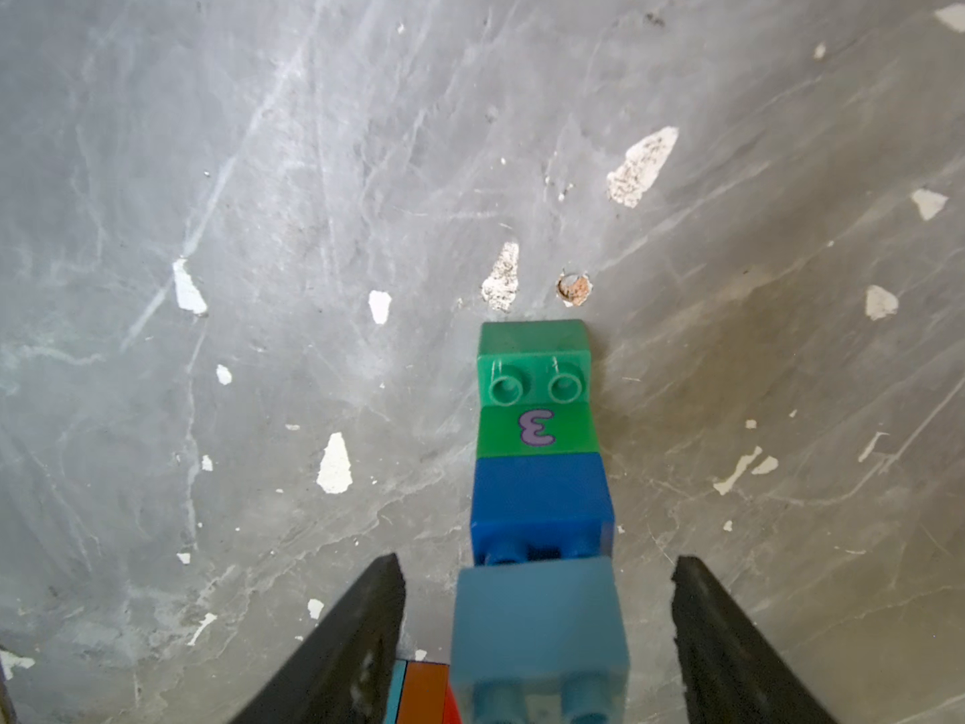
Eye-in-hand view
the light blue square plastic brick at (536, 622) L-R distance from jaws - 1 millimeter right
